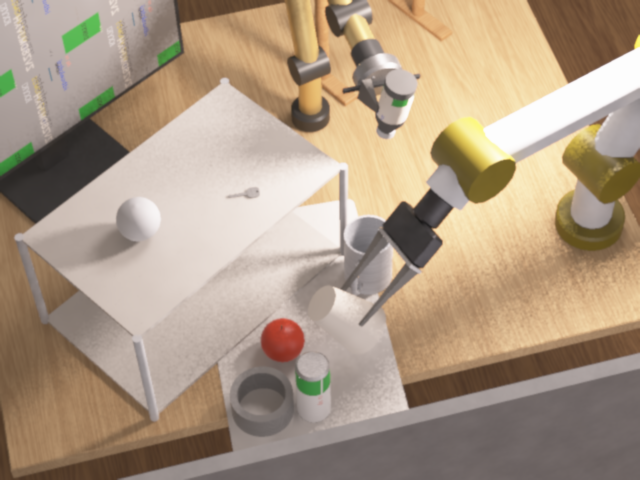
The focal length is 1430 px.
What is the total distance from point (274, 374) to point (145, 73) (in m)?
0.654

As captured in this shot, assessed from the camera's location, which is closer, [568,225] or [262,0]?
[568,225]

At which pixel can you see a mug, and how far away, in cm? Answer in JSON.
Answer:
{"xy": [377, 267], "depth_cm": 233.1}

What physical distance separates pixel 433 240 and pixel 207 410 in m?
0.464

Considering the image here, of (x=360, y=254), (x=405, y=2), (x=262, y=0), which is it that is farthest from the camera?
(x=262, y=0)

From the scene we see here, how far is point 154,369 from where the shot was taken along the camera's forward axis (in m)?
2.302

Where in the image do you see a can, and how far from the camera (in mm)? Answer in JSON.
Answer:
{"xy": [313, 386], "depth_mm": 2154}

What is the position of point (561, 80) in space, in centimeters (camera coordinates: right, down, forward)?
(45.1, -29.8, 267.0)

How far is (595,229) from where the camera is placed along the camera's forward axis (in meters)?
2.420

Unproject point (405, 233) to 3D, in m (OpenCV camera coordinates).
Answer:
(0.129, -0.010, 2.164)

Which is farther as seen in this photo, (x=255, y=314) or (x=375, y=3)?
(x=375, y=3)

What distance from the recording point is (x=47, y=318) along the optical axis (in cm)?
235.8

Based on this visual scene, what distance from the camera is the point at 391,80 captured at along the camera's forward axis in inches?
85.24

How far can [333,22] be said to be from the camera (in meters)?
2.298

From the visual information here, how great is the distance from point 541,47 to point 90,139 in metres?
0.867

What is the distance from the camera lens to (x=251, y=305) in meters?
2.373

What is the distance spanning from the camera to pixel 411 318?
7.750 ft

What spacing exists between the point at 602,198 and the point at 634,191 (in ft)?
3.950

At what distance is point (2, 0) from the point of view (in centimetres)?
220.0
